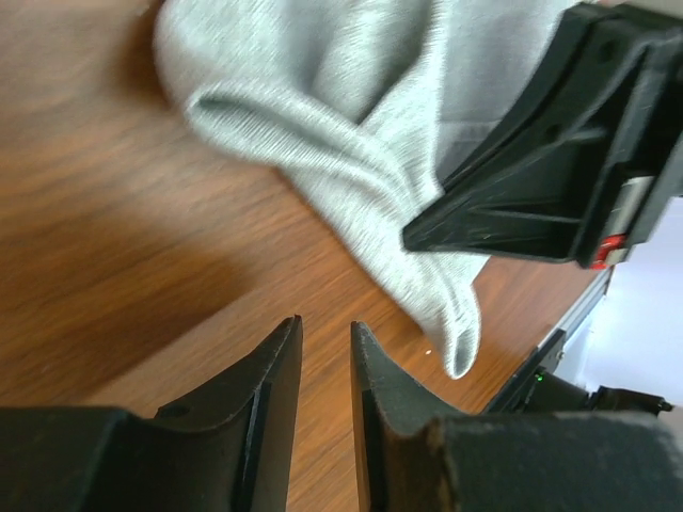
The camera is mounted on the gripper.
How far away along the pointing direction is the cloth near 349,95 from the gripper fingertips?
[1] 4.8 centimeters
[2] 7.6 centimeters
[2] 7.6 centimeters

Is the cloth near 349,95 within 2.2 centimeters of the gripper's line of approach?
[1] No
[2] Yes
[1] No

